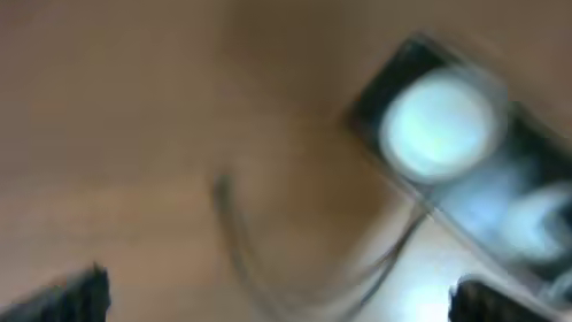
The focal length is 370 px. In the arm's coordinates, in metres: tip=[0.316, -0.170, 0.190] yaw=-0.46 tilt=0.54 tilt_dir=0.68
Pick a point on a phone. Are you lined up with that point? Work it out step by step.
Phone: pixel (471, 173)
Where the gripper would land: (223, 213)
Gap right in the image ≈ 0.126 m
Gap up in the image ≈ 0.032 m
Image right, in the arm's axes = (cos(yaw), sin(yaw)) = (cos(-0.46), sin(-0.46)) = (0.896, -0.444)
Image up, in the arm's axes = (-sin(yaw), cos(yaw)) = (0.444, 0.896)
Move = gap right × image right + gap up × image up = 0.126 × (0.896, -0.444) + 0.032 × (0.444, 0.896) = (0.127, -0.027) m
New position = tip + move = (0.316, -0.170) + (0.127, -0.027) = (0.443, -0.197) m
Length of the move = √(0.127² + (-0.027)²) = 0.130 m
Lined up (within 0.02 m)? 0.130 ≥ 0.02, so no
